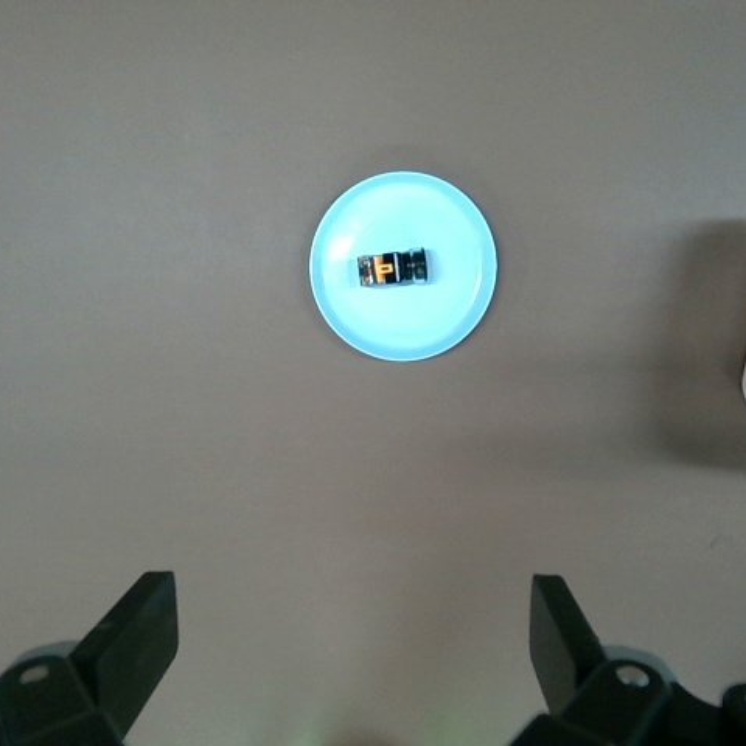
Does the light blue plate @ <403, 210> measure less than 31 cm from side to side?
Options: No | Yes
Yes
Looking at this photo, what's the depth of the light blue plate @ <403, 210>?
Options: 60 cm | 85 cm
60 cm
